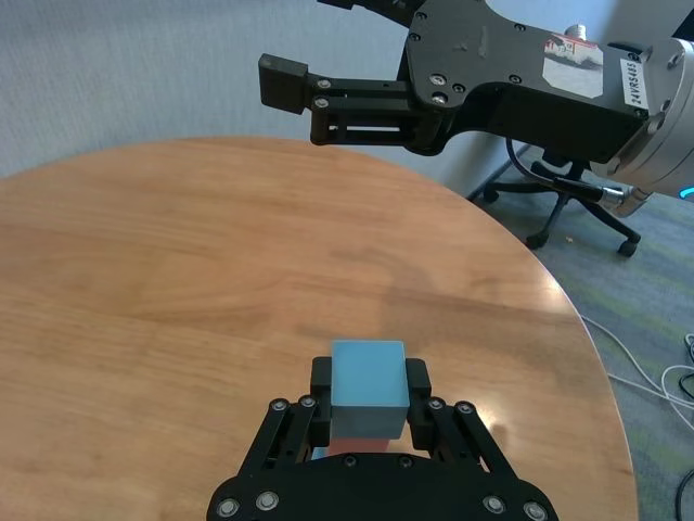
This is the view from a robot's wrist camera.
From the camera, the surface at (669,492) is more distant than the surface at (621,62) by 801 millimetres.
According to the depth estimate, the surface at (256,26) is 598 millimetres from the camera.
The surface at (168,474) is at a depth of 229 millimetres.
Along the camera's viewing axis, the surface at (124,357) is 283 millimetres out.
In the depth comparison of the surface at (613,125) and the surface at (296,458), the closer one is the surface at (296,458).
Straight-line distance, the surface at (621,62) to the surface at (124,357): 319 millimetres.
